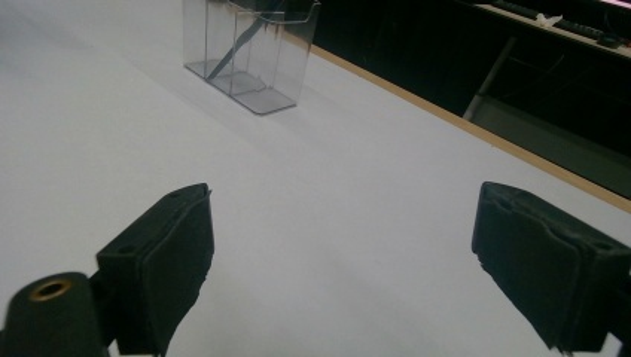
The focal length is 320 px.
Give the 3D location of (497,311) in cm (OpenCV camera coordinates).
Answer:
(10.9, 8.0, 19.2)

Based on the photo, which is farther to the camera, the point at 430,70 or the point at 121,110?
the point at 430,70

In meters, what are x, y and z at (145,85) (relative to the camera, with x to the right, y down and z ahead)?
(-0.160, -0.087, 0.303)

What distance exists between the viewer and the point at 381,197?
255mm

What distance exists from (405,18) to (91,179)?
160.1 centimetres

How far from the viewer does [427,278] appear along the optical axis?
0.200 m

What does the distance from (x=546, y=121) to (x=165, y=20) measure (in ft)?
5.441

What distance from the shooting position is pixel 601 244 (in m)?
0.061

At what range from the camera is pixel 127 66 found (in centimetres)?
32.3

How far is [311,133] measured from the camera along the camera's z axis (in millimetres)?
307

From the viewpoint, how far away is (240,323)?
0.497ft

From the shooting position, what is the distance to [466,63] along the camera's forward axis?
1.515m

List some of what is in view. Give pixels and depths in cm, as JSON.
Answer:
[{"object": "holder", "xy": [247, 49], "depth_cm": 28.1}]

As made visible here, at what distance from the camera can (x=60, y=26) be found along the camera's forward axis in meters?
0.358

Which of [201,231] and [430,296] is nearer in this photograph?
[201,231]

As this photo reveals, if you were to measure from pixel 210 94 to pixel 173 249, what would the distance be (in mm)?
279

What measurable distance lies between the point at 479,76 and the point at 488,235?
1670 millimetres

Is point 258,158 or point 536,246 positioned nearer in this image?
point 536,246
